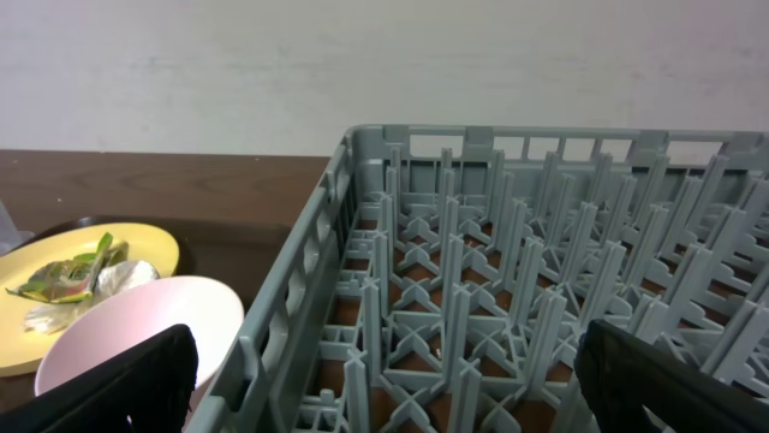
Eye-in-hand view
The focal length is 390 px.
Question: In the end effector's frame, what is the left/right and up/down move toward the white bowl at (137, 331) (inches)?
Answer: Left: 7.0 in / down: 4.9 in

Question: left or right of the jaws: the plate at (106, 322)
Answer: Left

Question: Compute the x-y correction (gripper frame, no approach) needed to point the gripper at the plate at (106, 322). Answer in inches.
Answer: Left: 7.6 in / down: 4.3 in

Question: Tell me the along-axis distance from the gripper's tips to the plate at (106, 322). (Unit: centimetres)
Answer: 14.2 cm

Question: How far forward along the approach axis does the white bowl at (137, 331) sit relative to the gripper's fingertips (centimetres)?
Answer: 14.8 cm

